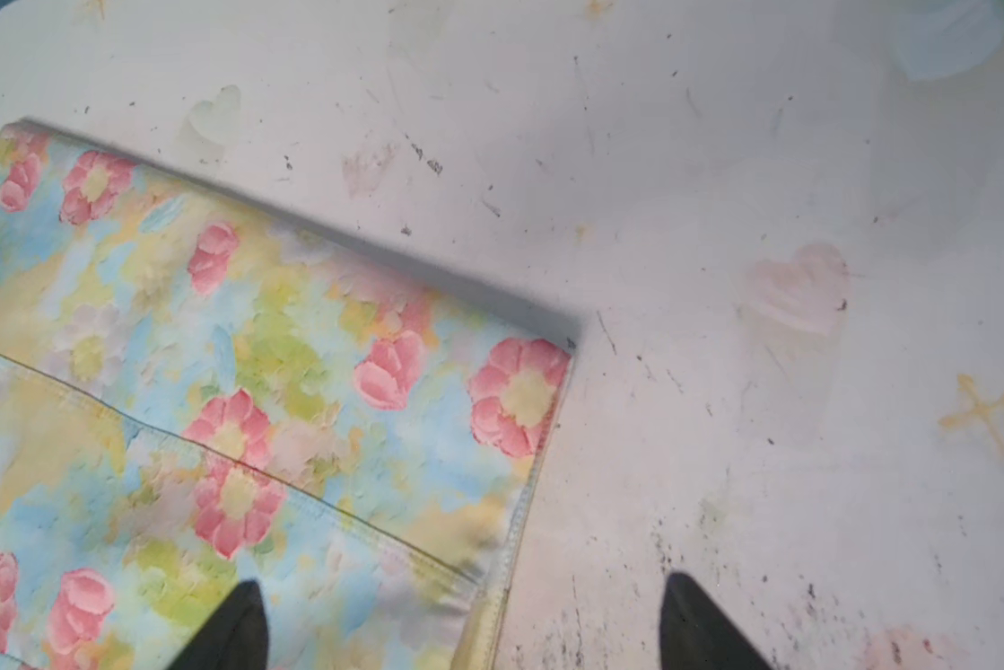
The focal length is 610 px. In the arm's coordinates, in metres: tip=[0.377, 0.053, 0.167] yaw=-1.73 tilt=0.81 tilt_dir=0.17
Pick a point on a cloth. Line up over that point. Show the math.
Cloth: at (191, 407)
Spot straight below the gripper: (575, 514)
Error right in the picture ≈ -0.184 m
Error up in the picture ≈ 0.042 m
Picture right, in the arm's axes = (cos(yaw), sin(yaw)) = (cos(-1.73), sin(-1.73)) = (-0.159, -0.987)
Picture up, in the arm's axes = (-sin(yaw), cos(yaw)) = (0.987, -0.159)
Move = error right × picture right + error up × picture up = -0.184 × (-0.159, -0.987) + 0.042 × (0.987, -0.159) = (0.071, 0.175) m
Goal = tip + move = (0.377, 0.053) + (0.071, 0.175) = (0.448, 0.228) m
Distance to move = √(0.071² + 0.175²) = 0.189 m
Lined up to begin with (within 0.02 m)? 0.189 ≥ 0.02, so no
